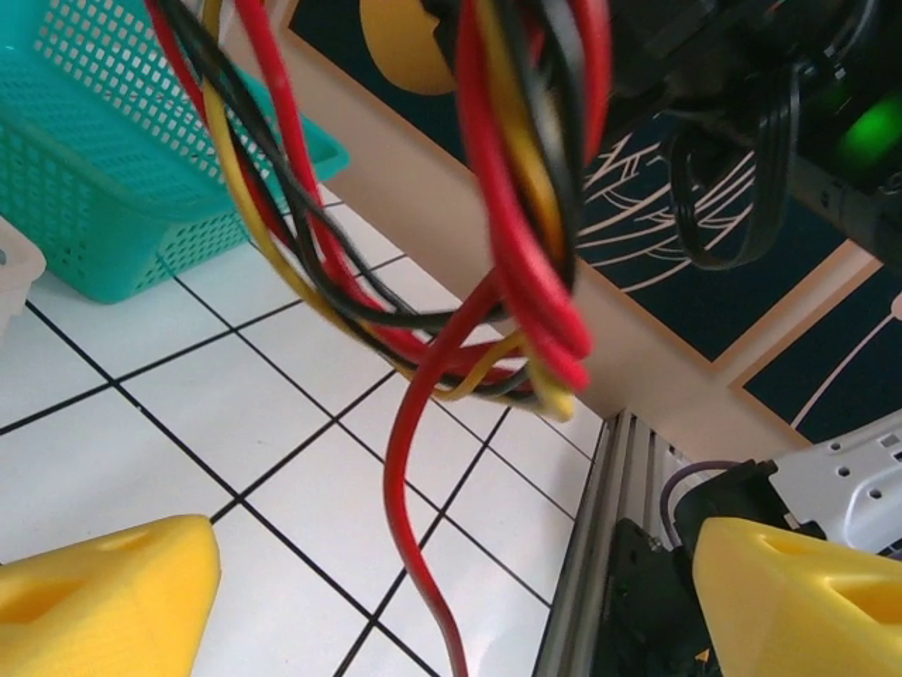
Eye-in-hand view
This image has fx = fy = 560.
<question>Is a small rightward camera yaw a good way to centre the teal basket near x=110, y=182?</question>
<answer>no</answer>
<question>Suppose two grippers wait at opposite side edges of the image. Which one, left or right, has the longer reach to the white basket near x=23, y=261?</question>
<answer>right</answer>
